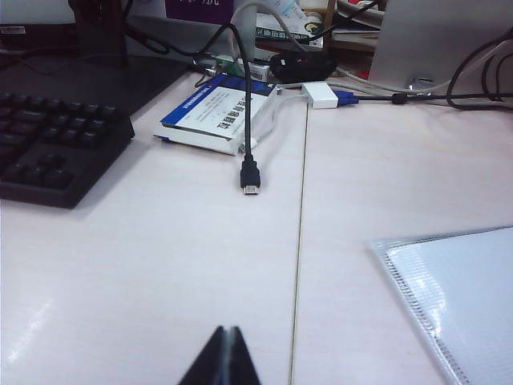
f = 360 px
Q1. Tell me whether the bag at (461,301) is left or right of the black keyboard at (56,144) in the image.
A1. right

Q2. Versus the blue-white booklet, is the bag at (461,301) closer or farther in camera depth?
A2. closer

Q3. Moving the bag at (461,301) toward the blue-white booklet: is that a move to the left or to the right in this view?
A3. left

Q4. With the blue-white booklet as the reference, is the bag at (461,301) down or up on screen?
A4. down

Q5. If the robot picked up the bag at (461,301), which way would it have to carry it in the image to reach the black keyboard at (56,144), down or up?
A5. up

